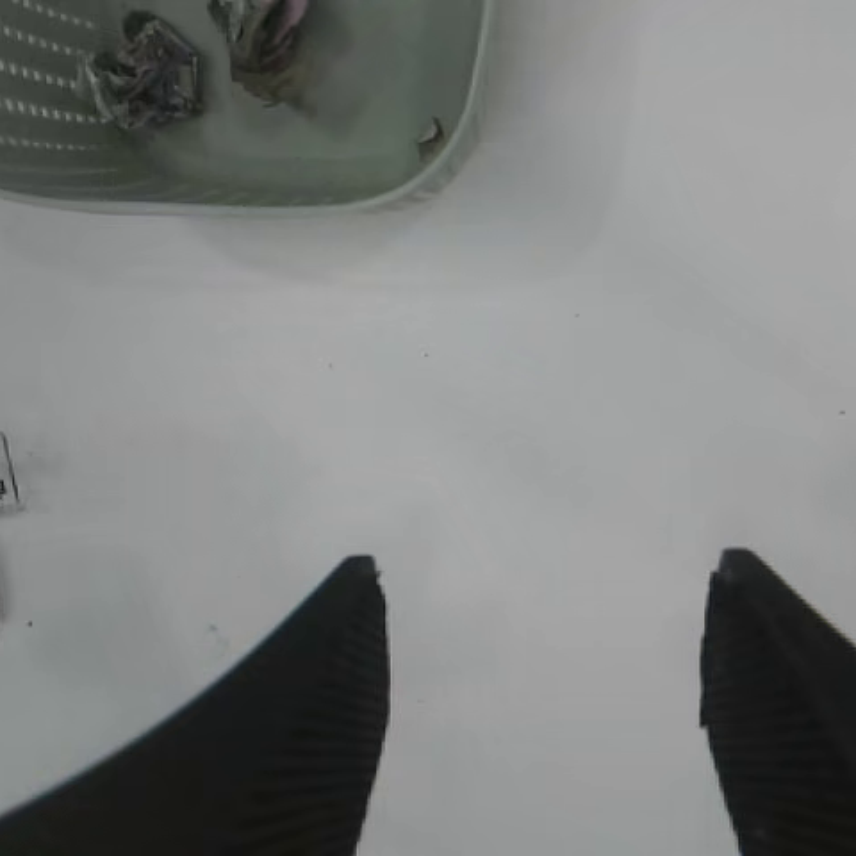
[request] What is the vertical displacement of the basket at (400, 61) from the gripper axis in the gripper's frame?
a. down 52 mm
b. up 52 mm
[reply] b
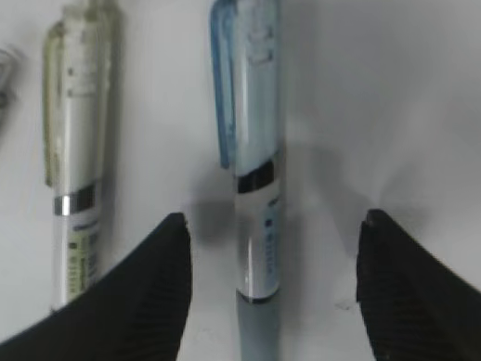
[request] What is the vertical displacement of the blue pen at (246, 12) from the gripper axis in the gripper's frame?
a. down 55 mm
b. up 55 mm
[reply] b
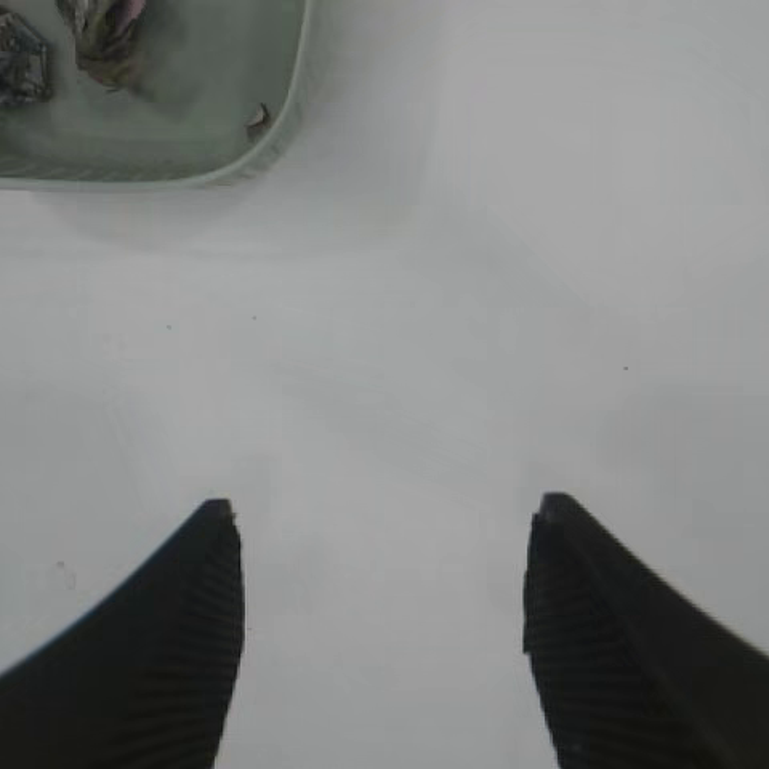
[request] What is the vertical displacement of the basket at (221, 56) from the gripper axis in the gripper's frame?
a. up 52 mm
b. down 52 mm
[reply] a
